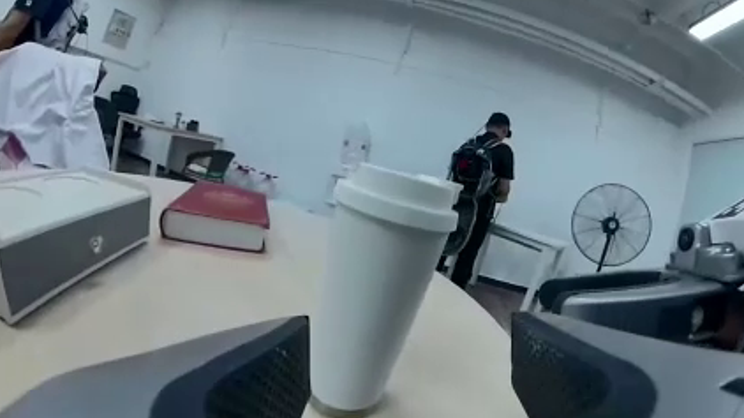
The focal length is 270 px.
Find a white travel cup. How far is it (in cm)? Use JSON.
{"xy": [394, 221], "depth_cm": 16.3}
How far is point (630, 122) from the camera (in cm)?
277.2
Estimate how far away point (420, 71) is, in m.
2.935
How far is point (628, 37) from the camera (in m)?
2.555
